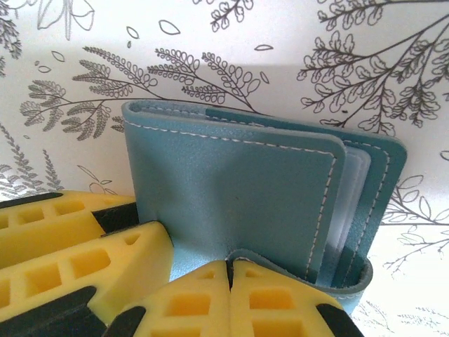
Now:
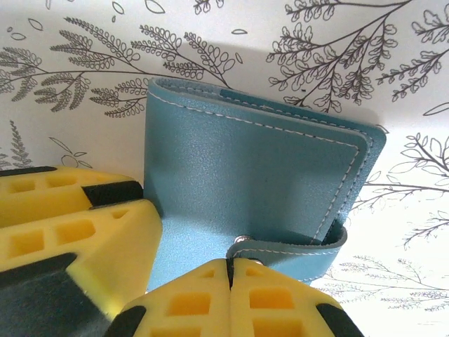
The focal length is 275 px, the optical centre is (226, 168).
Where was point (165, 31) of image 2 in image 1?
[181, 53]
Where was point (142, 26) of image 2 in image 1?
[157, 49]
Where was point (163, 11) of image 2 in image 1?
[178, 32]
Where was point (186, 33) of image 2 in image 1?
[204, 53]
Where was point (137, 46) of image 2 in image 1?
[153, 71]
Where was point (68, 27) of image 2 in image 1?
[87, 56]
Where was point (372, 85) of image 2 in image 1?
[437, 102]
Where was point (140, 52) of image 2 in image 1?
[157, 77]
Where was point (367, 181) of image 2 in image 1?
[432, 219]
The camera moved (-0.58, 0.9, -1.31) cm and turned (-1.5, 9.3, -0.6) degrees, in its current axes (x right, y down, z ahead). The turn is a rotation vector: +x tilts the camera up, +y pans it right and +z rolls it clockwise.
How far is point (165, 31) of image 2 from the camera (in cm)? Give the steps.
Same point in image 1: (181, 53)
Lens distortion: small
Without the rotation = (181, 53) rotated by (1.5, -9.3, 0.6) degrees = (134, 39)
Shift in x = 134 - 165 = -31 px
Pixels from centre = 134 - 226 = -92 px
Depth = (focal length * move right - pixels from centre * move ahead) / shift = (275 * (-0.58) - (-92) * (-1.31)) / (-31) = (-159.5 - 120.52) / (-31) = -280.02 / (-31) = 9.0 cm
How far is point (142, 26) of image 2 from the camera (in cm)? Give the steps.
Same point in image 1: (157, 49)
Lens distortion: small
Without the rotation = (157, 49) rotated by (1.5, -9.3, 0.6) degrees = (107, 32)
Shift in x = 107 - 142 = -35 px
Pixels from centre = 107 - 226 = -119 px
Depth = (focal length * move right - pixels from centre * move ahead) / shift = (275 * (-0.58) - (-119) * (-1.31)) / (-35) = (-159.5 - 155.89) / (-35) = -315.39 / (-35) = 9.0 cm
